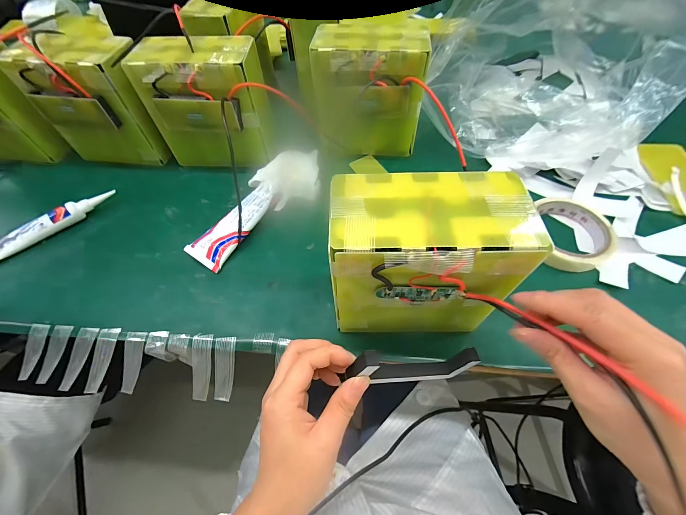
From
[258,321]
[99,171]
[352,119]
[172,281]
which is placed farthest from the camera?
[99,171]

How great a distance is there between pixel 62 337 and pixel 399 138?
18.39 inches

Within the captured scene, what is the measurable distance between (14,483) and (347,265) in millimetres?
663

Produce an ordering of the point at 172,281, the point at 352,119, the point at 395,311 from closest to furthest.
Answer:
the point at 395,311
the point at 172,281
the point at 352,119

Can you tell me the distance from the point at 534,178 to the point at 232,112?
1.356ft

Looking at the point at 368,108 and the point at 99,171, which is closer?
the point at 368,108

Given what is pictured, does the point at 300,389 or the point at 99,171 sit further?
the point at 99,171

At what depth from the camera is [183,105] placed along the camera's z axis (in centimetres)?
36.3

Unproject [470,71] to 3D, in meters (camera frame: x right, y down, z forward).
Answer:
(0.198, -0.289, 0.458)

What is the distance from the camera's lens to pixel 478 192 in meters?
0.207

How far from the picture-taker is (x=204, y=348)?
0.300 meters

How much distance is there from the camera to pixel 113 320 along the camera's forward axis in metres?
0.319

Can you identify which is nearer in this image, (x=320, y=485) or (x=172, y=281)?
(x=320, y=485)

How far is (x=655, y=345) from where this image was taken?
6.08 inches

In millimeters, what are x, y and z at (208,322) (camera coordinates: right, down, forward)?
(-144, 70, 315)

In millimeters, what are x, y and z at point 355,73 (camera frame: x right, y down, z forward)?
(15, -222, 356)

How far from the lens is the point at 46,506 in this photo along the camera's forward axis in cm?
71.9

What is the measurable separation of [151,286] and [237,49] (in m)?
0.296

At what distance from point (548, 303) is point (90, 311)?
0.435 meters

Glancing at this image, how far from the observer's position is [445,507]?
331mm

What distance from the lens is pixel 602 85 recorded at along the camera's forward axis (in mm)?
465

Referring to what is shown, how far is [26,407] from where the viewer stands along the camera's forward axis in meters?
0.456

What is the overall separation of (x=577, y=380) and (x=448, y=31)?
0.471 metres
